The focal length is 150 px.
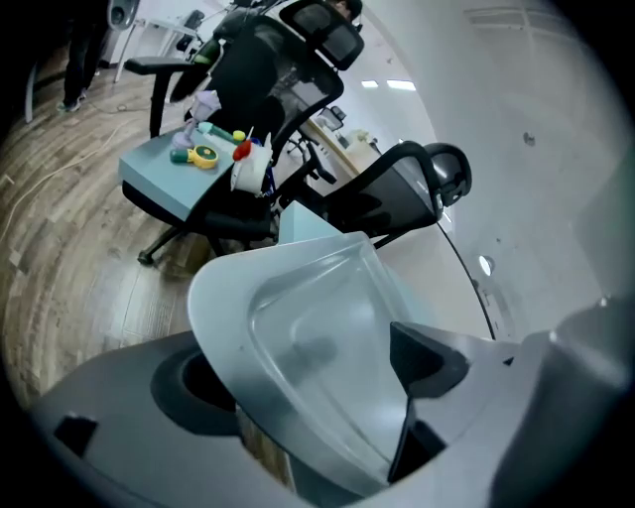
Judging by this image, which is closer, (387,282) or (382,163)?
(387,282)

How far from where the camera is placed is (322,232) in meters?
0.165

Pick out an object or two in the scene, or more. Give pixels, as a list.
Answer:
- tray [317,338]

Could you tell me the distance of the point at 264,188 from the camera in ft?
1.817

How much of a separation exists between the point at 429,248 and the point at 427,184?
417mm

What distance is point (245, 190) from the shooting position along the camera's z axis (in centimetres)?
48.1

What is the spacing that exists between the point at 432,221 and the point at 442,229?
11.9 centimetres

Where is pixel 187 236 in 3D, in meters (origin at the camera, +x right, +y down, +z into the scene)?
(-0.703, -0.081, 0.644)

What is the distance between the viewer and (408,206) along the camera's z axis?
60.2 centimetres

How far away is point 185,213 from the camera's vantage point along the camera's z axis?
29.7 centimetres

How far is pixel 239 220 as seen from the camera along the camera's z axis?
46.2cm

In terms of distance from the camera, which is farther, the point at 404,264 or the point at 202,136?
the point at 404,264

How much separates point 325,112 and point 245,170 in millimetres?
2765

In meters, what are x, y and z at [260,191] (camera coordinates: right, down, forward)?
(-0.218, -0.224, 0.516)

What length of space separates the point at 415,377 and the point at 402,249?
2.916 ft

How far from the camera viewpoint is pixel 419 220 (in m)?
0.685

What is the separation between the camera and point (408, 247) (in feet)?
2.651

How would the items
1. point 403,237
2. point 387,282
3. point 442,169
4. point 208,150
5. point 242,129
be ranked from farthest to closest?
point 403,237 > point 242,129 > point 442,169 > point 208,150 > point 387,282
